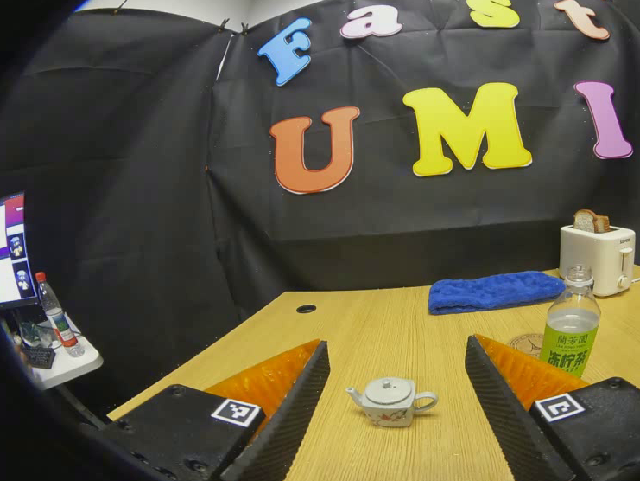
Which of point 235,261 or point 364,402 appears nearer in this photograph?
point 364,402

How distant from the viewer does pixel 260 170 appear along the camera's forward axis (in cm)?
88.6

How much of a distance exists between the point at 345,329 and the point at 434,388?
0.274 meters

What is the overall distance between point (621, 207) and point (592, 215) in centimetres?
24.0

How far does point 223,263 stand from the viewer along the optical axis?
94.6 centimetres

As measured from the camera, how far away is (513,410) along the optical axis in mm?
59

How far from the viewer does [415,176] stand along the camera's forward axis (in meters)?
0.696

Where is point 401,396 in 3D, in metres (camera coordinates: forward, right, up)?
(0.234, 0.071, -0.184)

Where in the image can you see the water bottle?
(571, 330)

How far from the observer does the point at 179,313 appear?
79.2 cm

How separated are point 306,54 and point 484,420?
4.068 ft

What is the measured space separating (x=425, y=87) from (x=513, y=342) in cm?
77.9

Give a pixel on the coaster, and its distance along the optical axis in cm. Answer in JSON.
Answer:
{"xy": [528, 343], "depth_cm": 32.0}

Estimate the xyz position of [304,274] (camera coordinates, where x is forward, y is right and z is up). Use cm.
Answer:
(86.5, -5.2, -12.1)

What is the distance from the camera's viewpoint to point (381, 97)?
0.721 m

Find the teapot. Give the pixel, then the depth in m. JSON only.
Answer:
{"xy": [390, 401], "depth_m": 0.230}

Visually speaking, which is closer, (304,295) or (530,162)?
(530,162)

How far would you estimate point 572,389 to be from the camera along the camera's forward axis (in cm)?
5.6

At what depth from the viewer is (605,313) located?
0.287 m

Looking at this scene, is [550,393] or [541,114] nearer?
[550,393]
